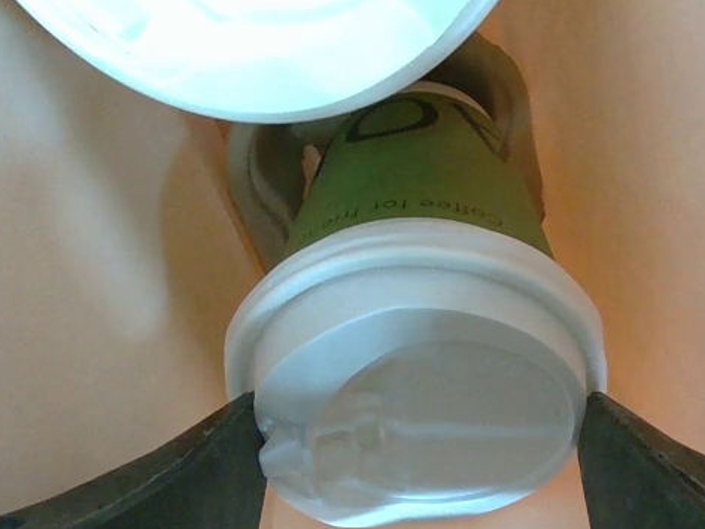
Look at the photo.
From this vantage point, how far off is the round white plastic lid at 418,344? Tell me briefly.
Estimated at 12.3 cm.
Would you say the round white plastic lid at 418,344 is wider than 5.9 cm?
Yes.
